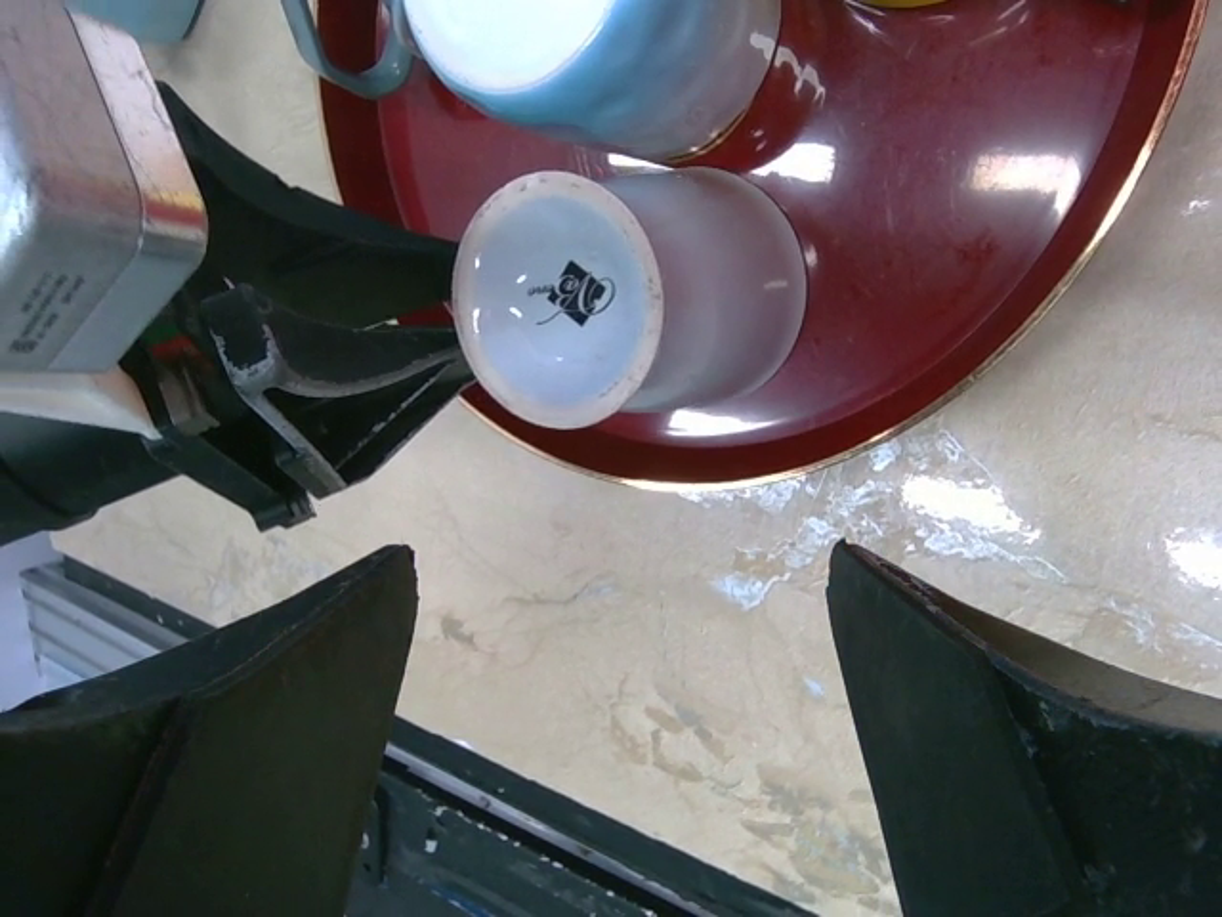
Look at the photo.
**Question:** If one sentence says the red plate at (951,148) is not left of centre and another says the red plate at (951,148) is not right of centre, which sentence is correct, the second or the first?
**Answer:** the first

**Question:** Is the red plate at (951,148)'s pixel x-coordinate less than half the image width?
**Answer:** no

